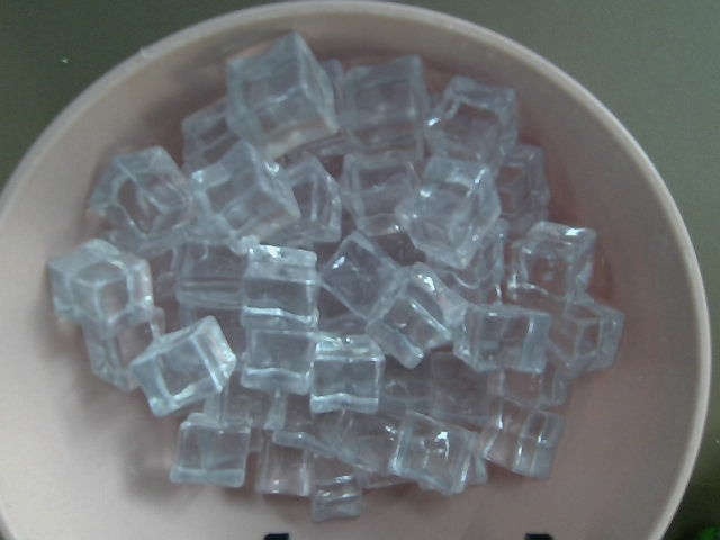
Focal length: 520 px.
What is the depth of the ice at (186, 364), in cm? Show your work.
Real span ≈ 2.9 cm
Edges: (142, 386), (228, 345)
Apparent span = sqrt((228 - 142)^2 + (386 - 345)^2) = 95 px
Depth = focal length * real span / apparent span = 520 * 2.9 / 95 = 15.9 cm
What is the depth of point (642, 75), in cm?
22.6
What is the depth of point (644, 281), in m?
0.16
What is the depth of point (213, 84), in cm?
15.1
